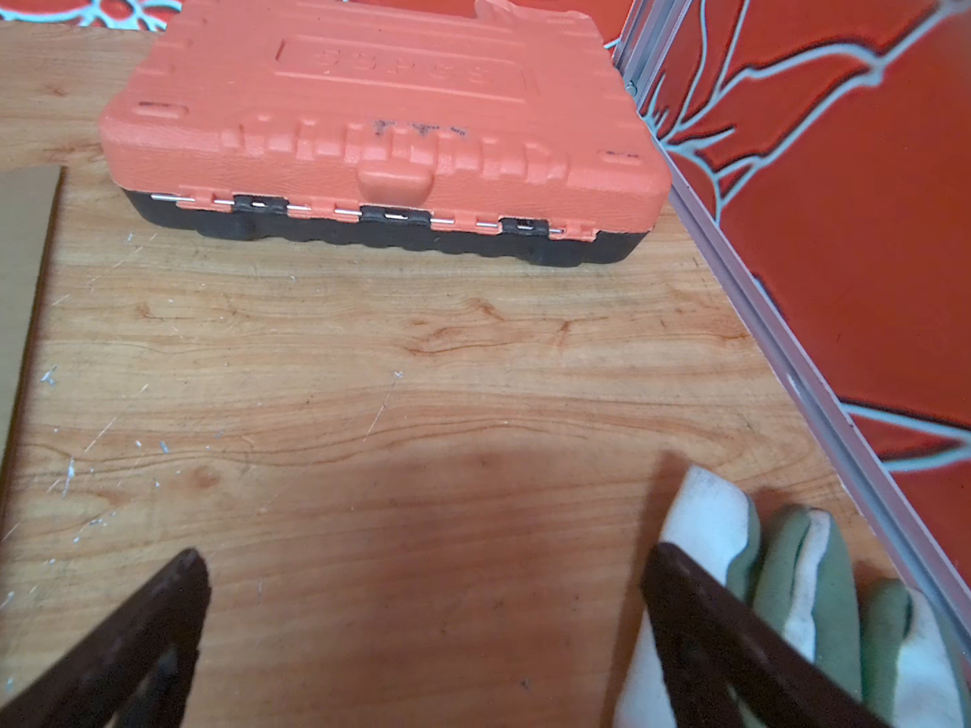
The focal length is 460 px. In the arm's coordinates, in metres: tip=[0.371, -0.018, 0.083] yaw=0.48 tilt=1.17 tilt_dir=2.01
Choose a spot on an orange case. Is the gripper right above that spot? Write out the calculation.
Orange case: at (302, 104)
Where the gripper would land: (404, 627)
Error right in the image ≈ -0.061 m
Error up in the image ≈ 0.188 m
Image right, in the arm's axes = (cos(yaw), sin(yaw)) = (cos(0.48), sin(0.48)) = (0.887, 0.462)
Image up, in the arm's axes = (-sin(yaw), cos(yaw)) = (-0.462, 0.887)
Move = error right * image right + error up * image up = -0.061 * (0.887, 0.462) + 0.188 * (-0.462, 0.887) = (-0.141, 0.139) m
New position = tip + move = (0.371, -0.018) + (-0.141, 0.139) = (0.230, 0.121) m
Length of the move = sqrt((-0.141)^2 + 0.139^2) = 0.198 m
Lined up (within 0.02 m)? 0.198 >= 0.02, so no
